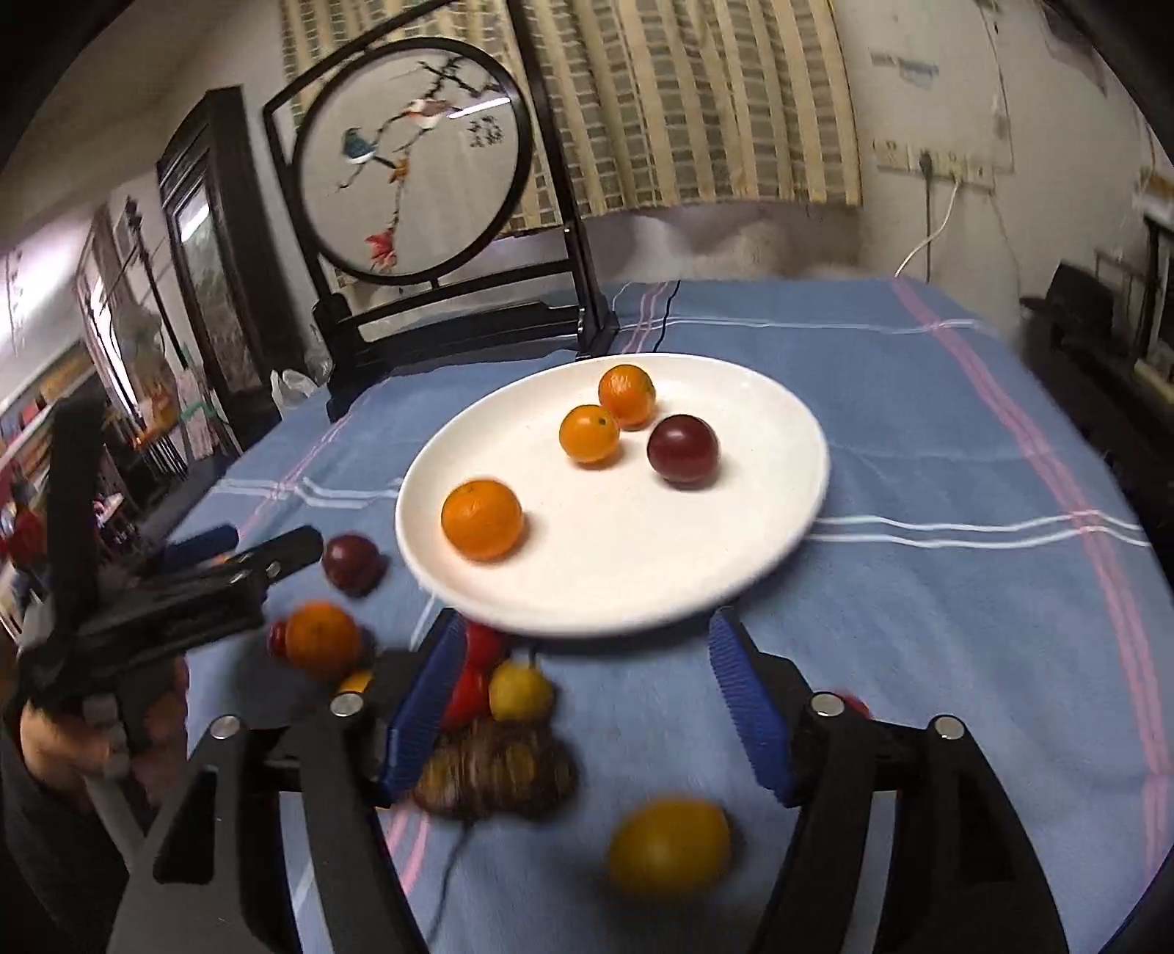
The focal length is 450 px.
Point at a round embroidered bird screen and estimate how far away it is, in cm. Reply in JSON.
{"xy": [412, 162], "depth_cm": 34.8}
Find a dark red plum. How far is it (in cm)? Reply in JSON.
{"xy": [683, 450], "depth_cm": 23.9}
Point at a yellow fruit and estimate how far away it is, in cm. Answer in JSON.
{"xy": [668, 845], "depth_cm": 9.8}
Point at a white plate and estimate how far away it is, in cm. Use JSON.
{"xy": [778, 456], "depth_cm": 24.9}
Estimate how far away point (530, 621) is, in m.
0.171
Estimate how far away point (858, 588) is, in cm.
18.3
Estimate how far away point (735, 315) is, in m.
0.467
